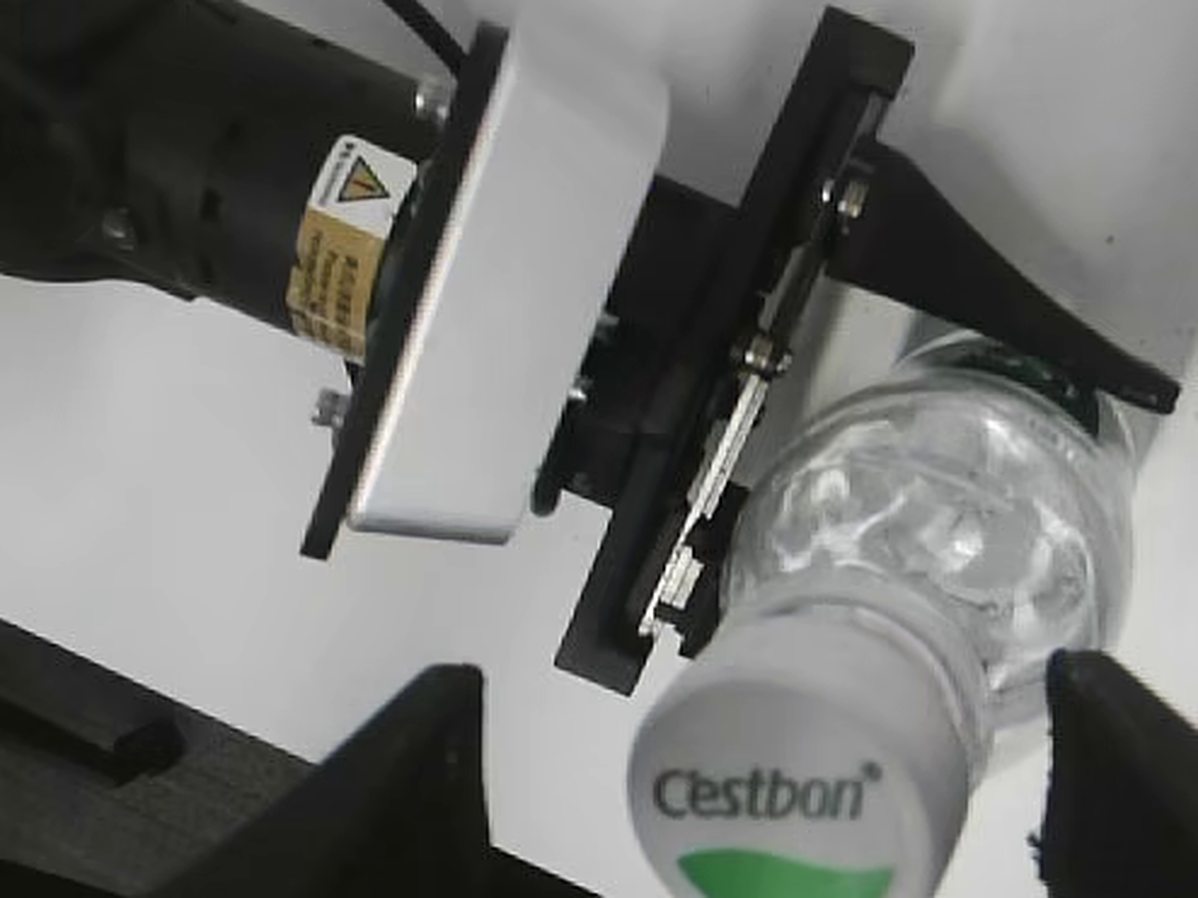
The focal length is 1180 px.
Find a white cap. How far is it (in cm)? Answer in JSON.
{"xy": [797, 780], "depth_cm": 10.7}
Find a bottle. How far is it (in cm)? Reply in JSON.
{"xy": [935, 538], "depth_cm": 14.7}
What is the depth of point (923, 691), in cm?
10.8
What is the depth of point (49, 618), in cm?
38.5
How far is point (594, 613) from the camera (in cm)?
24.5
